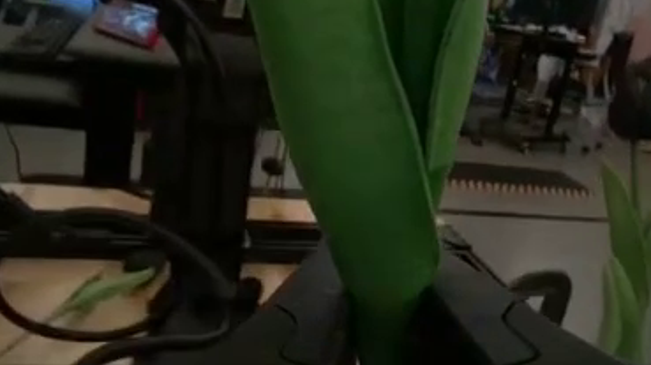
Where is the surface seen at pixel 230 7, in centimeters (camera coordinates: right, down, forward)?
(-6.1, -11.1, 35.9)

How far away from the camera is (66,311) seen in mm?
511

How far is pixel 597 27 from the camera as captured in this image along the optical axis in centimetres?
444.0

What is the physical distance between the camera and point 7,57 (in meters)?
0.957

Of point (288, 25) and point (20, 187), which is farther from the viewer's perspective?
point (20, 187)

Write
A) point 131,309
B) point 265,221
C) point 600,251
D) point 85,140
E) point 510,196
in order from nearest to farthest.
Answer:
point 131,309
point 265,221
point 85,140
point 600,251
point 510,196

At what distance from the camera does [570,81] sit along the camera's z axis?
452.6 cm

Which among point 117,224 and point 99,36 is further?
point 99,36

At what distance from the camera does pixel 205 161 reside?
334 millimetres

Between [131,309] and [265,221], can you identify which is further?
[265,221]

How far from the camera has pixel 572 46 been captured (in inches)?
170.58

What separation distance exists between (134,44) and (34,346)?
594mm

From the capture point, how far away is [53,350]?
1.531 feet

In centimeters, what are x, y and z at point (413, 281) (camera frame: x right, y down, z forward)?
(1.3, 1.4, 8.4)

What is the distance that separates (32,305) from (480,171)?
11.431 feet

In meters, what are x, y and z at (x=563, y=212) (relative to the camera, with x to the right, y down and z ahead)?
(1.381, 0.172, 3.334)

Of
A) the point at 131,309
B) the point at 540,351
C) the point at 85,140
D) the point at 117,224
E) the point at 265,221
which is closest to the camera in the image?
the point at 540,351

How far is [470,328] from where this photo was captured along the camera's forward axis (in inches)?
2.76

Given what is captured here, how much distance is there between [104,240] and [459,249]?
1.395 ft

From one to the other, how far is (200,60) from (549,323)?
279 mm

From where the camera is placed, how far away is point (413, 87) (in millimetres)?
86
